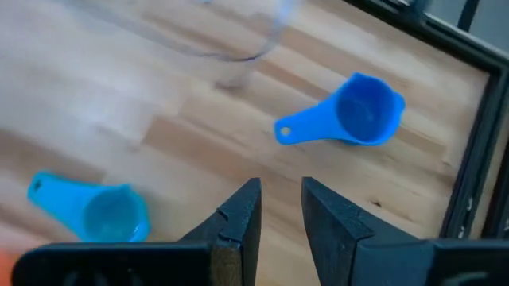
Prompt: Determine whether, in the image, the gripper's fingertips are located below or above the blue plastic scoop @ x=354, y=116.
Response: The gripper's fingertips appear below the blue plastic scoop @ x=354, y=116 in the image.

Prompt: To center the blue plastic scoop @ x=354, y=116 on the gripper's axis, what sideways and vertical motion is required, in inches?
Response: Move the gripper 4.2 in right and 1.0 in down.

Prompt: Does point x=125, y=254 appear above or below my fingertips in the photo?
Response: In the photo, point x=125, y=254 is below the fingertips.

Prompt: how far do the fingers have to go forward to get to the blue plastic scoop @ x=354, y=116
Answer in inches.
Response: That'd be 8.6 in.

